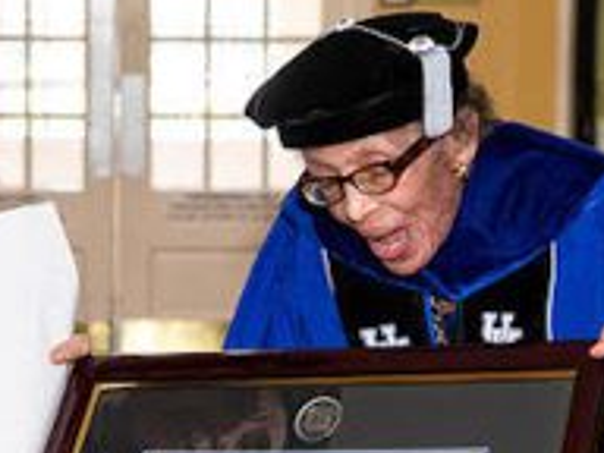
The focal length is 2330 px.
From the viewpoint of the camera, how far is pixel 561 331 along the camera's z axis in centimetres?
291

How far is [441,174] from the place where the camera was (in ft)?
9.78

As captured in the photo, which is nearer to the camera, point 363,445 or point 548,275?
point 363,445

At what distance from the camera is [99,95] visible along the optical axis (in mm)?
11647

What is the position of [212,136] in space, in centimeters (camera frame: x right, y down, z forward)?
(-45, -45, 1169)

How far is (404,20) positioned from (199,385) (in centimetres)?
75

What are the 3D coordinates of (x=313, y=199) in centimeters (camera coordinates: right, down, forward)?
(1, -3, 301)

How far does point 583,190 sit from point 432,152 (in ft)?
0.65

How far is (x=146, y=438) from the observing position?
97.5 inches

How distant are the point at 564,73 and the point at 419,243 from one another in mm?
8336

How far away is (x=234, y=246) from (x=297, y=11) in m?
1.23

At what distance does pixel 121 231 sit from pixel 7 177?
65cm

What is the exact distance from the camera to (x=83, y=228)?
1175cm

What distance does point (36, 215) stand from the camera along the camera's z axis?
2.53 m

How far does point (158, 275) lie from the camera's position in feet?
38.6

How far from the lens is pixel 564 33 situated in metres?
11.2

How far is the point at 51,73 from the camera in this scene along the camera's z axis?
11.8 meters

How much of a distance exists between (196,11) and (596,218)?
885cm

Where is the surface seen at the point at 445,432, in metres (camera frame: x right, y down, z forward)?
(0.14, 0.21, 2.35)
